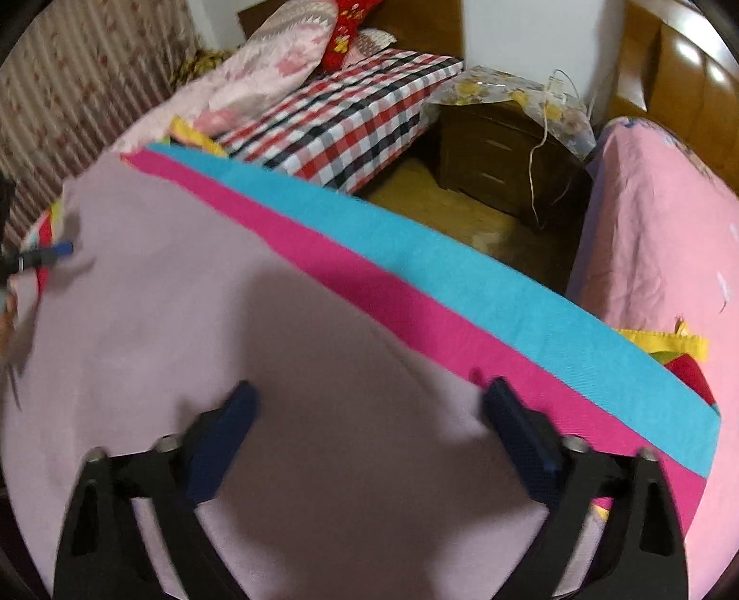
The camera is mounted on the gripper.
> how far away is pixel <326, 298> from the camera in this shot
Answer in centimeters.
14.8cm
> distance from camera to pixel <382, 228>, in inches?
6.9in
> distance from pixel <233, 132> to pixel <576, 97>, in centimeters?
113.7cm
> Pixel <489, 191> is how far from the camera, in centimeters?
96.8cm
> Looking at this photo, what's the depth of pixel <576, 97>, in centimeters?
64.7cm
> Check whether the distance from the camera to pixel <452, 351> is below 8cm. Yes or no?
no
